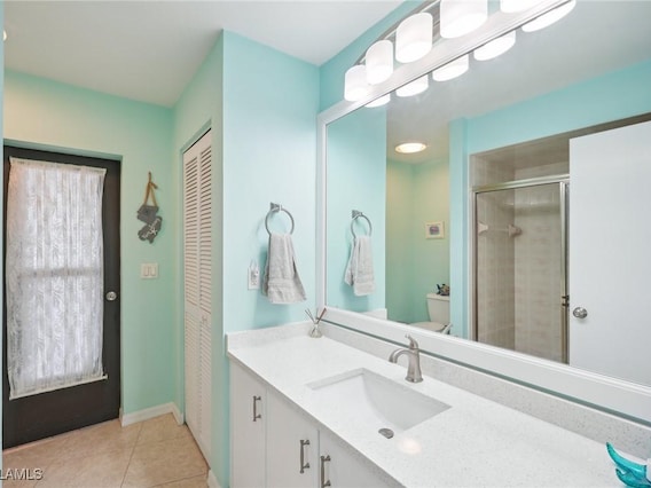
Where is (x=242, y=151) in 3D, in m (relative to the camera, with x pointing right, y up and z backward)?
(-0.42, 0.47, -1.62)

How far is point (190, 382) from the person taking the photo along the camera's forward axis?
2.22 meters

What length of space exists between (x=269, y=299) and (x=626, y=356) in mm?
1354

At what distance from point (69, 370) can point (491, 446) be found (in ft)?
8.68

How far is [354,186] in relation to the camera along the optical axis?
176cm

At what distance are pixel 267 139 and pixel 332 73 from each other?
1.82 feet

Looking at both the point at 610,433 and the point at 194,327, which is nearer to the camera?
the point at 610,433

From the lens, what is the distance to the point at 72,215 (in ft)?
7.23

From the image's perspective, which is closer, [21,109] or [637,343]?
[637,343]

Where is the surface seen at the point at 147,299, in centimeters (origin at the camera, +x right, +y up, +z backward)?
(-137, -43, -245)

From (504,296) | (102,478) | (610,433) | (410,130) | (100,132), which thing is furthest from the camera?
(100,132)

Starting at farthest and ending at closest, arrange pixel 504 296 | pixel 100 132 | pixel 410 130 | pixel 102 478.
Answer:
pixel 100 132, pixel 102 478, pixel 410 130, pixel 504 296

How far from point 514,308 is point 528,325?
0.07 meters

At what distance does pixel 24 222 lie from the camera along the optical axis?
6.69 feet

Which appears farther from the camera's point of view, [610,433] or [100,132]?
[100,132]

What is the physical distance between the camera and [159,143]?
8.17 ft

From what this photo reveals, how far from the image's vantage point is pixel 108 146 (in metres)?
2.29

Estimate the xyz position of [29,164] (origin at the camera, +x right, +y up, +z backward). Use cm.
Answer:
(-194, 52, -210)

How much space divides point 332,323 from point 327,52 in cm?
153

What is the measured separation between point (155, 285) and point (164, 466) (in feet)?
4.00

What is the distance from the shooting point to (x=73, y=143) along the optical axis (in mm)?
2170

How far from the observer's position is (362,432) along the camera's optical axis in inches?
33.8

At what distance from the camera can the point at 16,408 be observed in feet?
6.87
